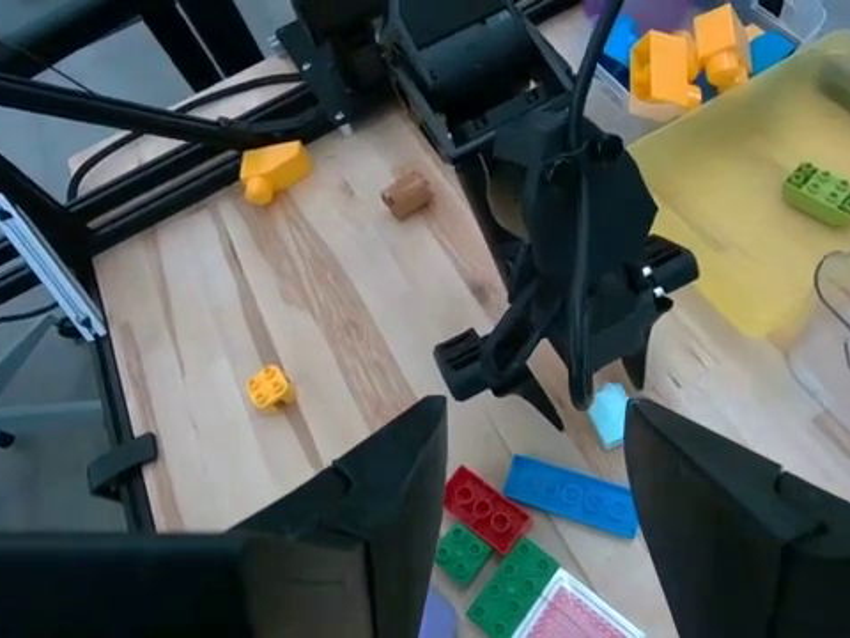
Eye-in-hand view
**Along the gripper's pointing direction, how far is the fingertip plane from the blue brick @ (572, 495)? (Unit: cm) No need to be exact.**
24 cm from the fingertips.

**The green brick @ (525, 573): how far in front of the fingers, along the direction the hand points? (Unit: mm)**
I'd say 204 mm.

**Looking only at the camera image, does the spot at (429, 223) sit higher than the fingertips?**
Yes.

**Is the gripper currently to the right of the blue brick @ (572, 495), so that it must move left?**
No.

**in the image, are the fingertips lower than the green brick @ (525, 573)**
No.

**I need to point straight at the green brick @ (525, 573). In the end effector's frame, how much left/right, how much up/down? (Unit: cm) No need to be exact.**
Move 2 cm right and 24 cm down.

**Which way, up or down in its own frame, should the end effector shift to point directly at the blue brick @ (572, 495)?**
It's down in the gripper's frame.

